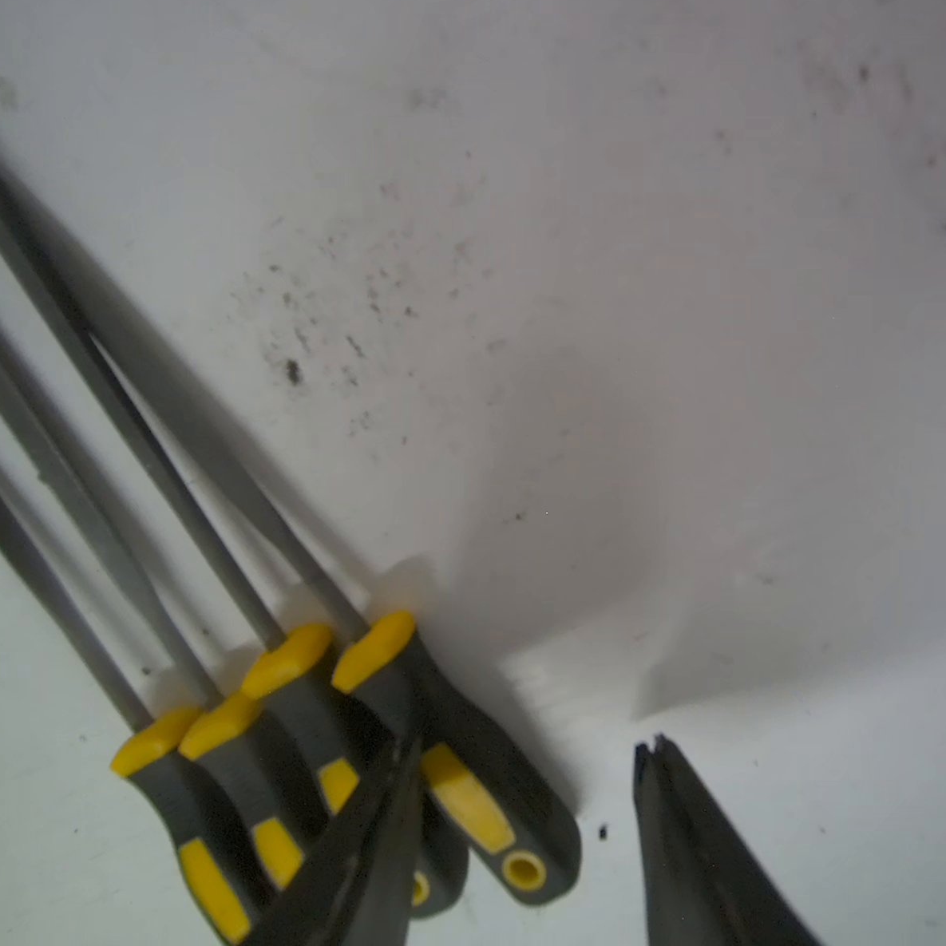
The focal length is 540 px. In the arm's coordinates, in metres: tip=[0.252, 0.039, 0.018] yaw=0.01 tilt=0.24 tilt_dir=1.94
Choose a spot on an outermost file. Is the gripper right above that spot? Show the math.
Outermost file: pixel (471, 793)
Going straight down, the gripper lands at: (520, 761)
Gap right in the picture ≈ -0.009 m
Gap up in the picture ≈ -0.003 m
Picture right, in the arm's axes = (cos(yaw), sin(yaw)) = (cos(0.01), sin(0.01)) = (1.000, 0.010)
Picture up, in the arm's axes = (-sin(yaw), cos(yaw)) = (-0.010, 1.000)
Move = gap right × picture right + gap up × picture up = -0.009 × (1.000, 0.010) + (-0.003) × (-0.010, 1.000) = (-0.009, -0.003) m
Target = tip + move = (0.252, 0.039) + (-0.009, -0.003) = (0.243, 0.036) m
Distance to move = √((-0.009)² + (-0.003)²) = 0.009 m
Lined up (within 0.02 m)? 0.009 < 0.02, so yes
